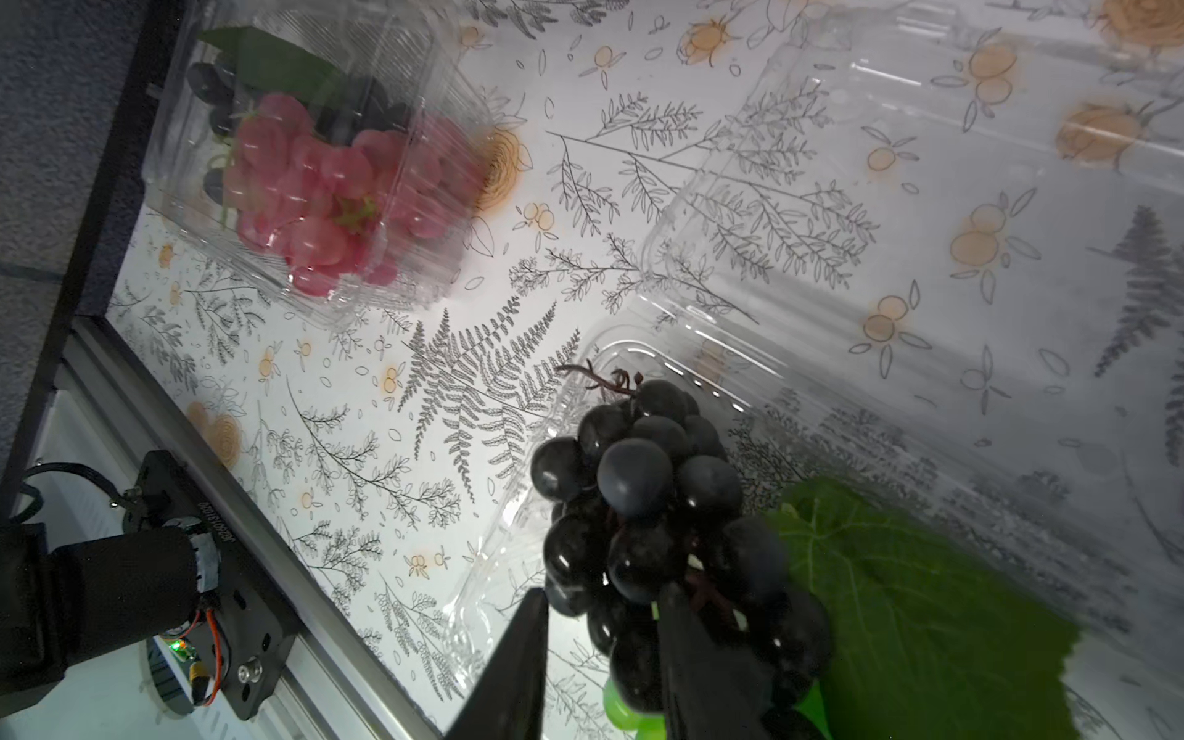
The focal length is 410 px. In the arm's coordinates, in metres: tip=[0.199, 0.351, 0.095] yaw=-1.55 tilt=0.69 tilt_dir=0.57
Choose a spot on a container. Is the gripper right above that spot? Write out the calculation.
Container: pixel (314, 165)
Spot straight below the gripper: (677, 528)
Offset right in the image ≈ -0.133 m
Offset up in the image ≈ 0.138 m
Image right, in the arm's axes = (cos(yaw), sin(yaw)) = (cos(-1.55), sin(-1.55)) = (0.021, -1.000)
Image up, in the arm's axes = (-sin(yaw), cos(yaw)) = (1.000, 0.021)
Move = offset right × image right + offset up × image up = -0.133 × (0.021, -1.000) + 0.138 × (1.000, 0.021) = (0.135, 0.136) m
Goal = tip + move = (0.199, 0.351) + (0.135, 0.136) = (0.334, 0.487) m
Length of the move = √(0.135² + 0.136²) = 0.192 m
Lined up (within 0.02 m)? 0.192 ≥ 0.02, so no
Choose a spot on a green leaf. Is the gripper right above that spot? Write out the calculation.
Green leaf: pixel (273, 65)
Spot straight below the gripper: (677, 528)
Offset right in the image ≈ -0.177 m
Offset up in the image ≈ 0.198 m
Image right, in the arm's axes = (cos(yaw), sin(yaw)) = (cos(-1.55), sin(-1.55)) = (0.021, -1.000)
Image up, in the arm's axes = (-sin(yaw), cos(yaw)) = (1.000, 0.021)
Move = offset right × image right + offset up × image up = -0.177 × (0.021, -1.000) + 0.198 × (1.000, 0.021) = (0.194, 0.181) m
Goal = tip + move = (0.199, 0.351) + (0.194, 0.181) = (0.393, 0.532) m
Length of the move = √(0.194² + 0.181²) = 0.265 m
Lined up (within 0.02 m)? 0.265 ≥ 0.02, so no
